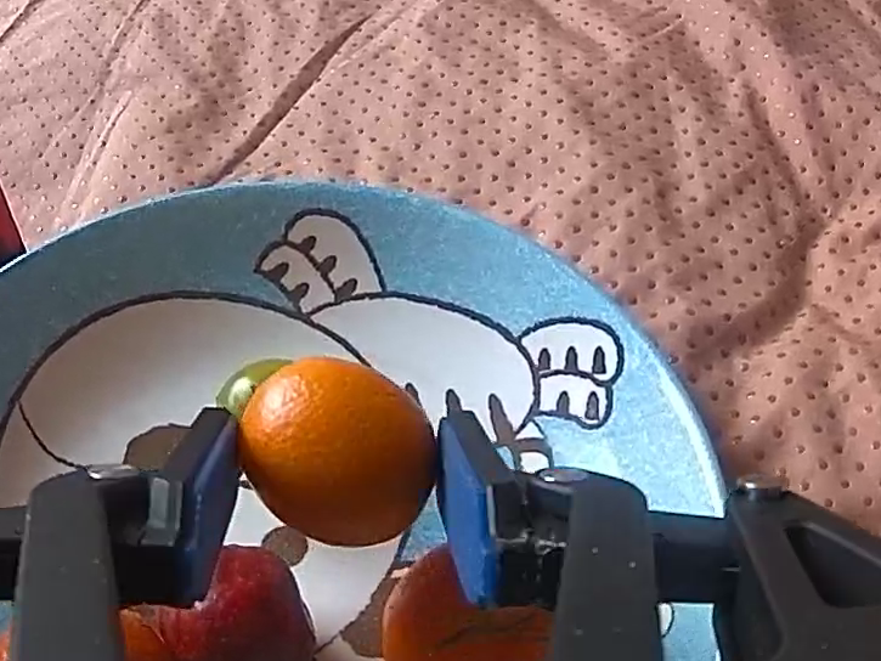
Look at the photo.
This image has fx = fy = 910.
Input: Does the orange located at <337, 447> measure less than 4.1 cm from side to side?
Output: yes
Input: Checking: how far is the blue plate from my camera right now (cm)? Just the number.
Output: 23.6
Input: For this image, determine the depth of the orange located at <337, 447>. I need it in cm. Just the number.
Output: 12.9
